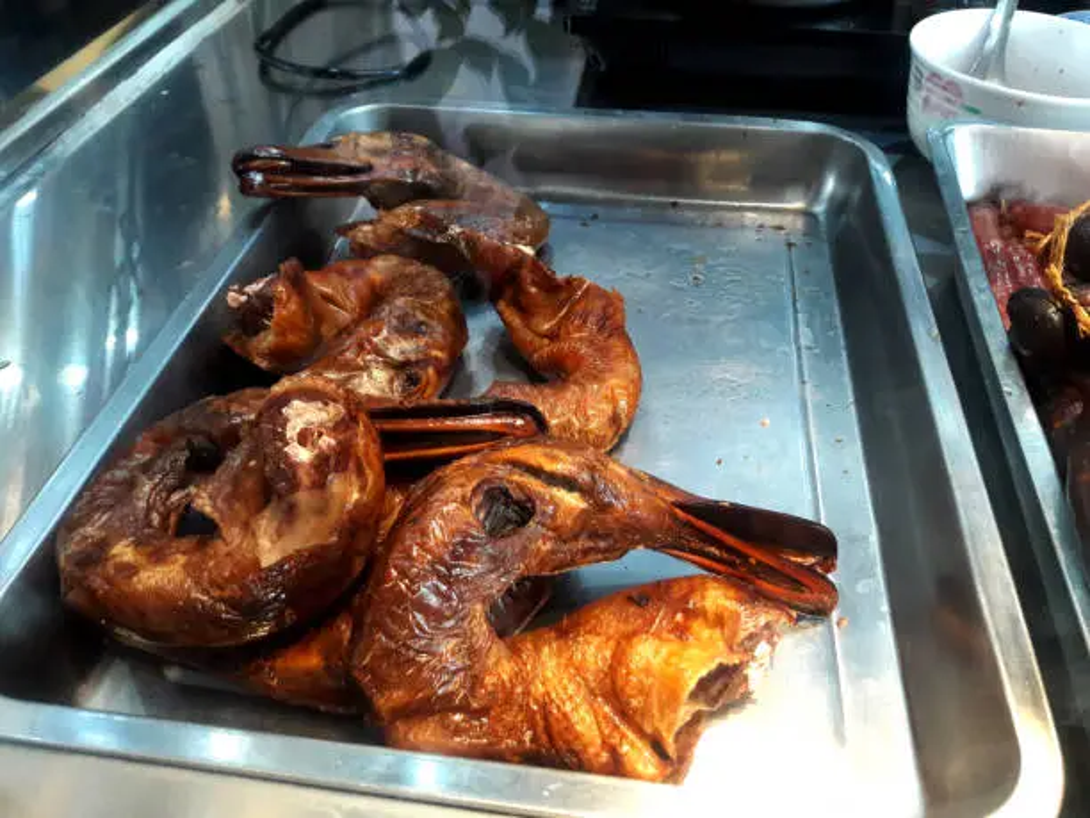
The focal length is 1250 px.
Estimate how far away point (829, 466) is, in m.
0.589
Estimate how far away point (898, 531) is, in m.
0.549
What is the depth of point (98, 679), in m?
0.498
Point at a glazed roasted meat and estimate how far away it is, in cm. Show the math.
Pixel: (586, 651)
Edges: (358, 629), (836, 594)
Apparent size = √((836 - 358)² + (629 - 594)²) = 479 px
Real size ≈ 17.0 cm
Distance from the camera = focal length × real size / apparent size = 1250 × 17.0 / 479 = 44.4 cm
